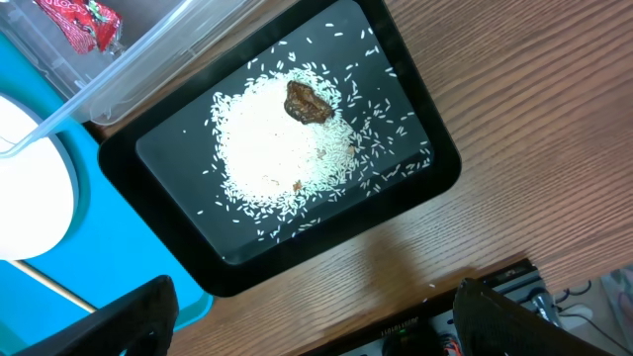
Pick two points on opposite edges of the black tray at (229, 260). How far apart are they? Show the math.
Actual size ≈ 19.8 cm
Opposite edges: (227, 54), (324, 249)
Apparent size = √((324 − 227)² + (249 − 54)²) = 218 px
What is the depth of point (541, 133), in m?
0.286
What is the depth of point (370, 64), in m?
0.274
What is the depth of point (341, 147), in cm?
29.9
